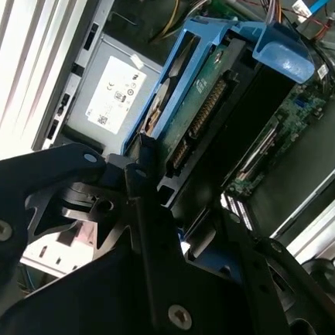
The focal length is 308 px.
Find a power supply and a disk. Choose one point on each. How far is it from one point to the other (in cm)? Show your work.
Power supply: at (110, 88), depth: about 34.0 cm
Disk: at (203, 101), depth: about 11.9 cm
Gap in the image plane: about 9.9 cm
Depth gap = 34.0 - 11.9 = 22.1 cm
Total distance = sqrt(gap in the image plane^2 + depth gap^2) = sqrt(9.9^2 + 22.1^2) = 24.2 cm
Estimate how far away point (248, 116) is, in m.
0.111
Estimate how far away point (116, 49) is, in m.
0.320
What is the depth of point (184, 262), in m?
0.081
